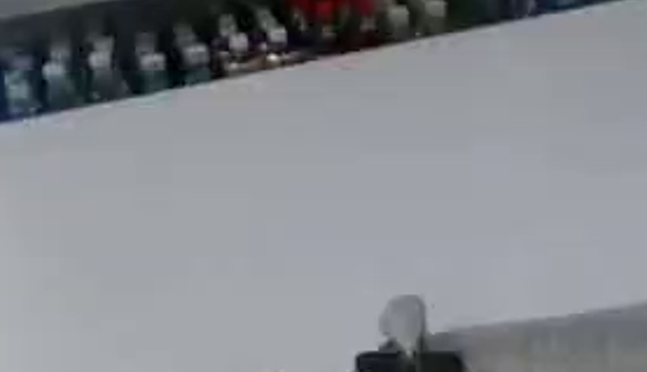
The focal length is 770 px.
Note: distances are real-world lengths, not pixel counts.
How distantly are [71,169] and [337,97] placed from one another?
0.550 feet

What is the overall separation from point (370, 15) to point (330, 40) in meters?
0.082

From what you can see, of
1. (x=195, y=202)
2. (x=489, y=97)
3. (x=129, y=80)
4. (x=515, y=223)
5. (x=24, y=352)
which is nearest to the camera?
(x=24, y=352)

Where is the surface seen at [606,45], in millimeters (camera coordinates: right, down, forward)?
(197, -97, 523)

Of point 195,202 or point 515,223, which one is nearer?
point 515,223

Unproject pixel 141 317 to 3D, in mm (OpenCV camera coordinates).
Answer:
(-75, 54, 322)

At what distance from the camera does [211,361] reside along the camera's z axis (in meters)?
0.293

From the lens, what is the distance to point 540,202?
36.5cm

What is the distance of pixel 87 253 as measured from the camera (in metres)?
0.367

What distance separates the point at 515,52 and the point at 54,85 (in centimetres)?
88.8

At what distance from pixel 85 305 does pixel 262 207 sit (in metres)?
0.098

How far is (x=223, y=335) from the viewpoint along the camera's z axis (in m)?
0.306

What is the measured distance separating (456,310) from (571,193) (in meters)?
0.105

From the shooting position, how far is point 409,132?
44.3 centimetres

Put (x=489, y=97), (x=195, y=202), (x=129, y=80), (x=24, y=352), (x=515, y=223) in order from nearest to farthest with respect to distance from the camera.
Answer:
(x=24, y=352)
(x=515, y=223)
(x=195, y=202)
(x=489, y=97)
(x=129, y=80)

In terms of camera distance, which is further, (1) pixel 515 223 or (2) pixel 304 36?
(2) pixel 304 36

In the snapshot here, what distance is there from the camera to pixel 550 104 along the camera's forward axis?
45.7 cm

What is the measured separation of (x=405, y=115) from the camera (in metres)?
0.461

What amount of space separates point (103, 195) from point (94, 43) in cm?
95.6

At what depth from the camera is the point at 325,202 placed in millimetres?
385

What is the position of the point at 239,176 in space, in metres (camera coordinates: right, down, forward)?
(-0.045, -0.005, 0.418)

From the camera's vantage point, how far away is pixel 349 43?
4.412ft

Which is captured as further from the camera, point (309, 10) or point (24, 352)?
point (309, 10)
